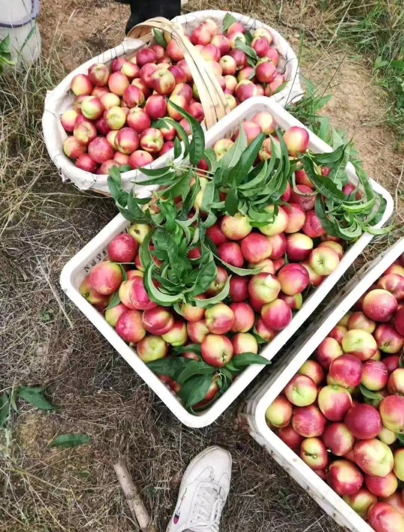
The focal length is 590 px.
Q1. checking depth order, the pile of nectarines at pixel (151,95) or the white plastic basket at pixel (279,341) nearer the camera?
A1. the white plastic basket

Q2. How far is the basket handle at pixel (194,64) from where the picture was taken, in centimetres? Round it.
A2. 119 centimetres

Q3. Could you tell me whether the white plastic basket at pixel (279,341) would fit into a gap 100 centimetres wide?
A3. yes

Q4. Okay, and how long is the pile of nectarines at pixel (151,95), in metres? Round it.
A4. 0.52 metres

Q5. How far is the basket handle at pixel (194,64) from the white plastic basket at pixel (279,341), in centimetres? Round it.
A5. 57 centimetres

